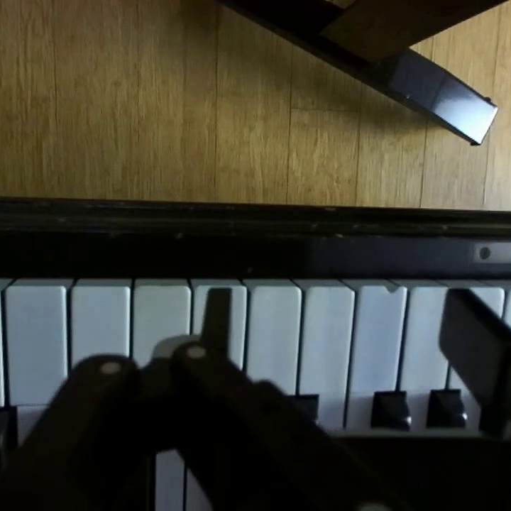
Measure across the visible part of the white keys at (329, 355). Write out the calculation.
Actual size ≈ 2.1 cm
Edge pixels: (301, 353), (349, 358)
Size in pixels = √((349 − 301)² + (358 − 353)²) = 48 px
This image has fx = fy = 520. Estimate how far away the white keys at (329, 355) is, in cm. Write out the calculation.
Depth = focal length × actual size ÷ size in pixels = 520 × 2.1 ÷ 48 = 22.8 cm
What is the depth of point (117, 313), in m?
0.202
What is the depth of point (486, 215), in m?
0.274
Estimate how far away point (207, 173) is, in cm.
93.7
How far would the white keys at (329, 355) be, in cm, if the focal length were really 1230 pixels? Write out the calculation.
Depth = focal length × actual size ÷ size in pixels = 1230 × 2.1 ÷ 48 = 53.8 cm
